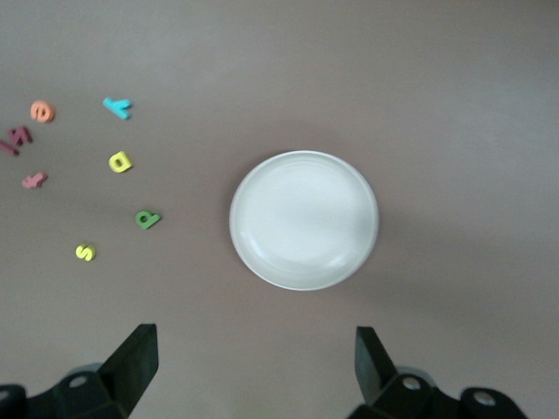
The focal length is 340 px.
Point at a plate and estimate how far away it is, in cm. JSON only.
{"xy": [303, 214], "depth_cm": 47.9}
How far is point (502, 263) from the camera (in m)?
0.492
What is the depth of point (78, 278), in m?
0.522
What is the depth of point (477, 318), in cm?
51.5
